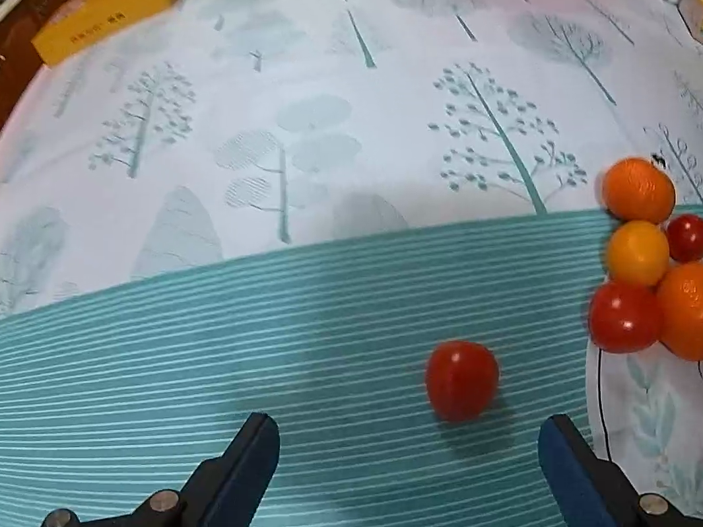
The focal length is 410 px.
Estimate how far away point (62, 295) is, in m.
0.170
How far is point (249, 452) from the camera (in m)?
0.092
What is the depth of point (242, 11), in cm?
26.4
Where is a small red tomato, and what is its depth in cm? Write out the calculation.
Location: (462, 374)
Edges: (461, 341), (461, 421)
Size in the image = 421 − 341 = 80 px
Physical size ≈ 2.9 cm
Depth = focal length × physical size / size in the image = 410 × 2.9 / 80 = 14.9 cm
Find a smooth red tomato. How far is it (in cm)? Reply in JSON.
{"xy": [689, 234], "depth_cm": 16.9}
